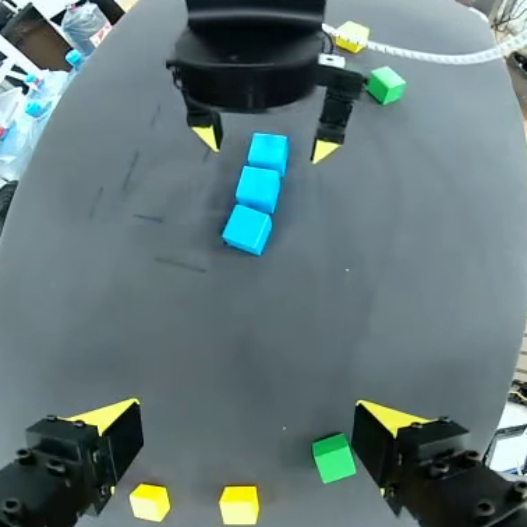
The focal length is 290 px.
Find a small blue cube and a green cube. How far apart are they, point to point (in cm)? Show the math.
Small blue cube: at (247, 232), depth ≈ 23.1 cm
Green cube: at (333, 457), depth ≈ 20.7 cm
Difference in the image plane ≈ 19.6 cm
Depth difference = 23.1 − 20.7 = 2.4 cm
Distance = √(difference in the image plane² + depth difference²) = √(19.6² + 2.4²) = 19.7 cm
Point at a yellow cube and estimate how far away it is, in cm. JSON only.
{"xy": [240, 506], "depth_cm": 21.3}
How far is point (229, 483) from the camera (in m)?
0.248
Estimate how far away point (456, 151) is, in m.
0.230
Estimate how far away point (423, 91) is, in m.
0.238
